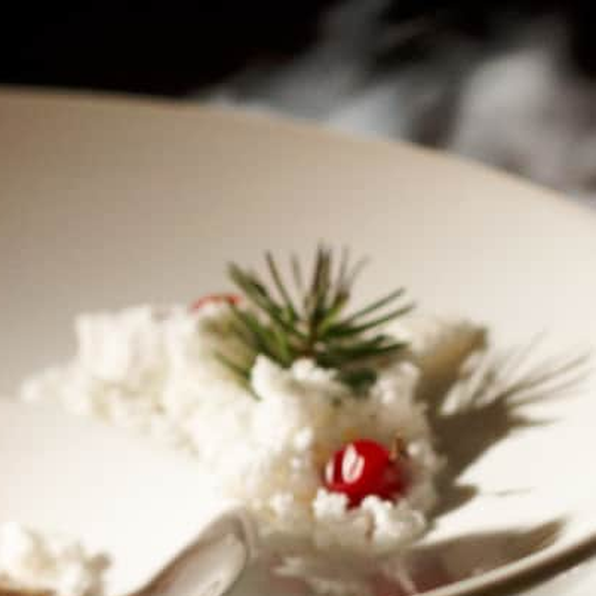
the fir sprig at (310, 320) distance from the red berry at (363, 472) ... 4 cm
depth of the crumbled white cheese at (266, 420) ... 34 cm
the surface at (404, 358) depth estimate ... 36 cm
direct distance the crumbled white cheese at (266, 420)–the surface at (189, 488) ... 2 cm
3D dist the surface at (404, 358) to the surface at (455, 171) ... 4 cm
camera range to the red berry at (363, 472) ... 33 cm
